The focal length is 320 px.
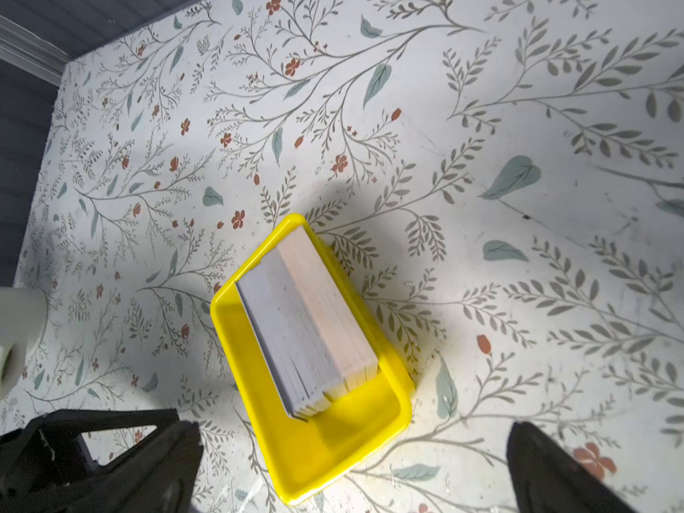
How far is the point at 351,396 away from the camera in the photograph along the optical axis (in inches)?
8.03

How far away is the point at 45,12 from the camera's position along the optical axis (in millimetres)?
502

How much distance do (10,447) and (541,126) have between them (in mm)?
350

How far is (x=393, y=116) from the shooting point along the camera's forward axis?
8.65 inches

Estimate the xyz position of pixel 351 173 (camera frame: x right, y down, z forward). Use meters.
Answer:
(0.008, -0.056, 0.231)

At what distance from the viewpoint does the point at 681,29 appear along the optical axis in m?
0.144

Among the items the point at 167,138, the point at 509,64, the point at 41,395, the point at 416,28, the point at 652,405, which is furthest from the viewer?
the point at 41,395

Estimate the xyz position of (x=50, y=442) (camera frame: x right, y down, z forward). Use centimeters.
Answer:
(-18.6, 11.1, 21.3)

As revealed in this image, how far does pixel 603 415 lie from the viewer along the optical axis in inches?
5.47

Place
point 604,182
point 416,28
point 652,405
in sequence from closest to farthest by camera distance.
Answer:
1. point 652,405
2. point 604,182
3. point 416,28

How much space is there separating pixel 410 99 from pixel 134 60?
0.409 metres

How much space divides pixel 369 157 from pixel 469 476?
0.189 meters

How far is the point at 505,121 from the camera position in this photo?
18.0cm

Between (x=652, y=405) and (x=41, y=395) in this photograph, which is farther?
(x=41, y=395)

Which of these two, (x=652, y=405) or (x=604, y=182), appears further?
(x=604, y=182)

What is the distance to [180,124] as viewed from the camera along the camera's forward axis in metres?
0.357

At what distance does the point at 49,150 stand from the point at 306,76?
526 millimetres

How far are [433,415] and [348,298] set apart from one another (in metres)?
0.080

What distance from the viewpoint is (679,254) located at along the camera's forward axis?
0.438ft

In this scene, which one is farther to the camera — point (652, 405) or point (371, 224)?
point (371, 224)

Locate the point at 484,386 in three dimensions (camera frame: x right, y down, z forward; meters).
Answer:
(0.076, 0.065, 0.166)

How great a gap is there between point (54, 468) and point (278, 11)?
0.369 m

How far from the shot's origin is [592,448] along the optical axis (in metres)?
0.139
